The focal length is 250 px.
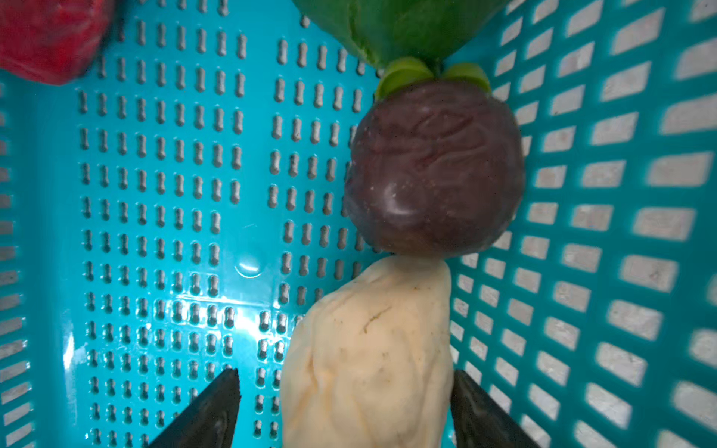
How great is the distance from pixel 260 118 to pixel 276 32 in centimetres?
3.6

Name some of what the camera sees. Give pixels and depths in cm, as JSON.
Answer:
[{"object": "cream knobbly fruit", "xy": [369, 349], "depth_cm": 8.0}, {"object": "dark purple fruit", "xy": [434, 171], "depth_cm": 7.2}, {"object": "teal basket", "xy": [155, 194], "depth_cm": 12.5}]

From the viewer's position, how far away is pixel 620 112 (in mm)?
64

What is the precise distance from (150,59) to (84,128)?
1.75 inches

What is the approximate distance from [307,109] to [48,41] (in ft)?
0.314

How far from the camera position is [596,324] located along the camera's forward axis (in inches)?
2.66

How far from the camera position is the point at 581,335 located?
71mm

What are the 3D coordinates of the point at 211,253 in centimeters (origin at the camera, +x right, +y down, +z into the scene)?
(-7.0, 0.7, 13.0)

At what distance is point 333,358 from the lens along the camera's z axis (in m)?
0.082

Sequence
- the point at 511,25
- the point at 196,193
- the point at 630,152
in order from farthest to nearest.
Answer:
the point at 196,193 → the point at 511,25 → the point at 630,152

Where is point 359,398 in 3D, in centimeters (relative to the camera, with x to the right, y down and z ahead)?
(0.4, 4.5, 7.6)

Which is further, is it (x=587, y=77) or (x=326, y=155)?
(x=326, y=155)

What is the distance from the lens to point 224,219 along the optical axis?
12.6 centimetres

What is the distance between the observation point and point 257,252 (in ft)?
0.422

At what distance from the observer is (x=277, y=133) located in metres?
0.122

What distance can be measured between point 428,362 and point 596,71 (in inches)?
3.67

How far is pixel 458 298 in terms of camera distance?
122 mm

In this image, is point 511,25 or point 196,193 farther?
point 196,193
